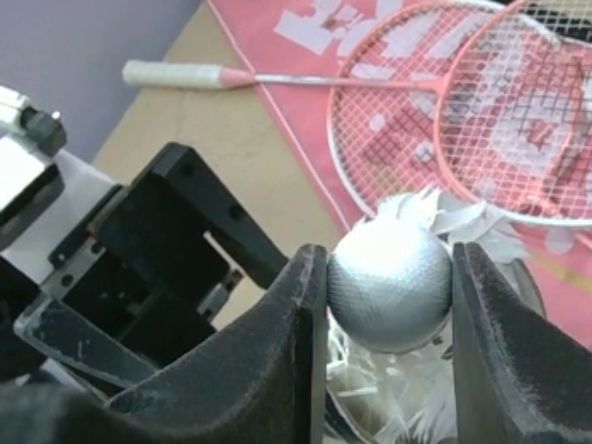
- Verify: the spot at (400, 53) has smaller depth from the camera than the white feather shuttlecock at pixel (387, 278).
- no
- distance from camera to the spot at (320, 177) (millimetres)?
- roughly 622 millimetres
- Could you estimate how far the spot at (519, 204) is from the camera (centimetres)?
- roughly 48.7 centimetres
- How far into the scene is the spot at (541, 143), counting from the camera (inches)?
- roughly 19.7 inches
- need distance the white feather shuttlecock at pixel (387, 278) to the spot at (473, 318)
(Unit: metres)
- roughly 0.038 metres
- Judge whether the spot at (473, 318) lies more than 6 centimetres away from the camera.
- yes
